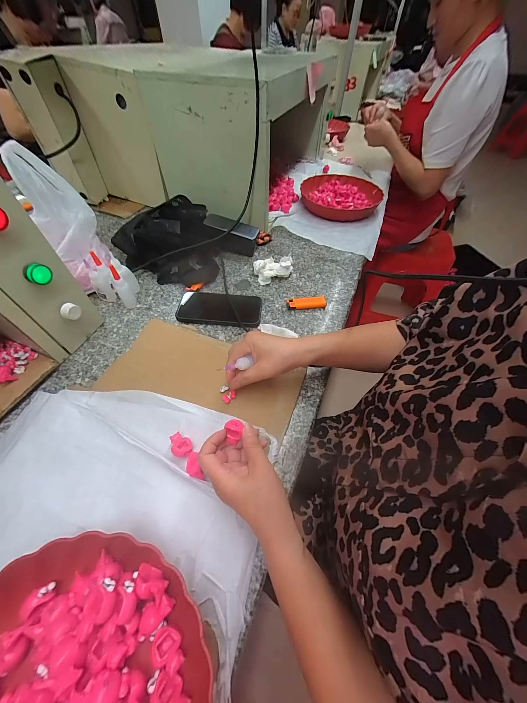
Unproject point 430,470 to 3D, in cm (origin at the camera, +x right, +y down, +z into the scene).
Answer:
(12.4, 8.9, 18.3)

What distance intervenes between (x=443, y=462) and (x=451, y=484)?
0.049ft

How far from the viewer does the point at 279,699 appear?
0.698 meters

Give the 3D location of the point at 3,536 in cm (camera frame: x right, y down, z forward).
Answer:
(-27.3, 19.3, 25.8)

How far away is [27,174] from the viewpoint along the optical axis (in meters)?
0.468

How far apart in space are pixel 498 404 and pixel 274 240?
2.038 ft

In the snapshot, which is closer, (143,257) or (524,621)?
(524,621)

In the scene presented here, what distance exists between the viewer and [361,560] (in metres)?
0.195

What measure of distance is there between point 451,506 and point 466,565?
0.035m

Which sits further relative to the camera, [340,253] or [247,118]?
[340,253]

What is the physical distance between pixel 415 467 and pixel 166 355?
14.82 inches

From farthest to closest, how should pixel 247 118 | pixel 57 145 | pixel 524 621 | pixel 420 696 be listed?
pixel 57 145 > pixel 247 118 > pixel 420 696 > pixel 524 621

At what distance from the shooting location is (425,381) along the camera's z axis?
0.236 meters

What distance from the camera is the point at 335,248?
2.142 ft

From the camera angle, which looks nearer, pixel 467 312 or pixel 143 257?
pixel 467 312

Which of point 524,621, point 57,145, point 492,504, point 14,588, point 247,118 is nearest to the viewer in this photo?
point 524,621

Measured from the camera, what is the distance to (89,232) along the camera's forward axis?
54.9cm

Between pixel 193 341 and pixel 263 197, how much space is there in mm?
421

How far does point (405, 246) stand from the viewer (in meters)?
1.045

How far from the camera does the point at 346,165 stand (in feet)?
3.335

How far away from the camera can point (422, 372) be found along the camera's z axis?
25.2cm

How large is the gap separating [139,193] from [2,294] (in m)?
0.631

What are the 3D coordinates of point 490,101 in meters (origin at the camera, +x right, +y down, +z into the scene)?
(0.632, -0.698, 0.687)
